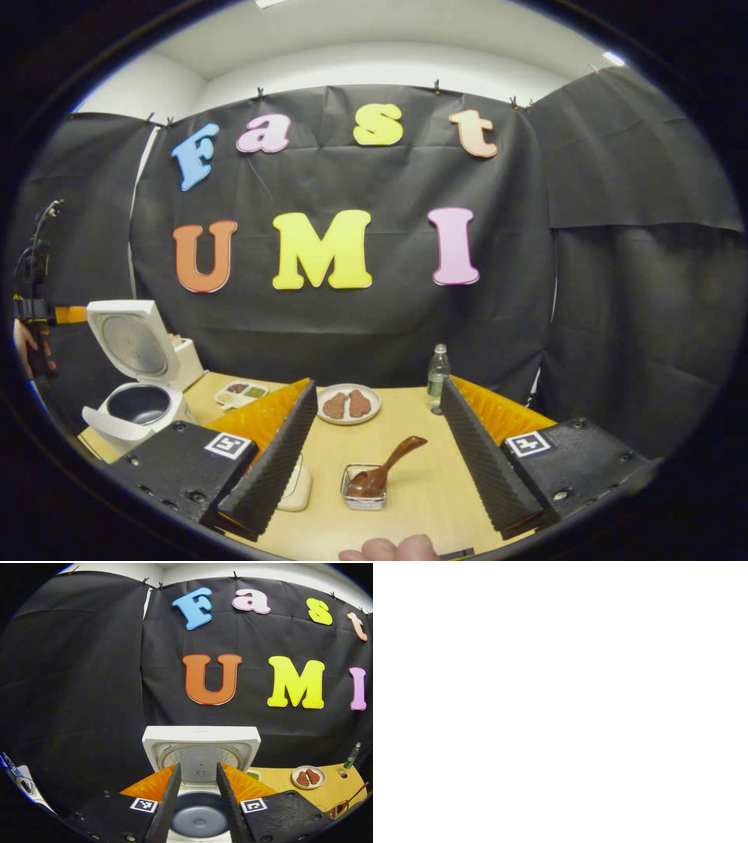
### How much farther than the rice cooker seen at <200, 791> is the spot at pixel <99, 691> from the camera, in inches?
11 in

### How much farther than the plate seen at <308, 777> is the spot at pixel <230, 634> from the camera, in inches?
10 in

### Checking: how far is the spot at pixel <310, 627> from my camera right now, in inches?
18 in

### Estimate, in the real 3D scene, the distance from the rice cooker seen at <200, 791> to the plate seen at <308, 777>. Measure in inches.
21 in

### So how far away from us is the spot at pixel <302, 620> in this picture, in inches?
18 in

### Give me the range from the camera to the spot at pixel <280, 784>. Measure in inches.
17 in

